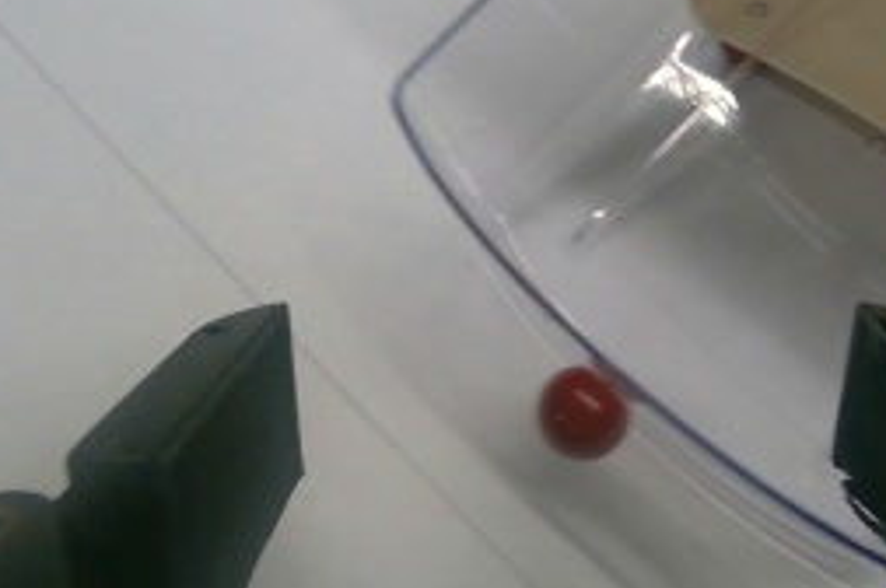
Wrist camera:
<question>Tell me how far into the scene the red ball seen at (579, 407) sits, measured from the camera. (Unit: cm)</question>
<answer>About 13.5 cm.</answer>
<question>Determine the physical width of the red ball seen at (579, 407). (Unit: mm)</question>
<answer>Just about 16 mm.</answer>
